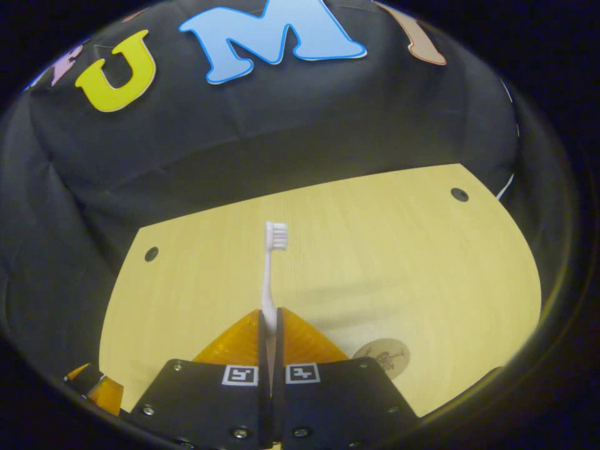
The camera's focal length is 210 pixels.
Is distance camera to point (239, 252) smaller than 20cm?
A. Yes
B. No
B.
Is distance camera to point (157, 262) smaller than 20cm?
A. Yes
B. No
B.
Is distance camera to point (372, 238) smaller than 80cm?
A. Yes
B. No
A.
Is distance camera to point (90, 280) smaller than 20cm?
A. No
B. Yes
A.
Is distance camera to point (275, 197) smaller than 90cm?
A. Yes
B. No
A.
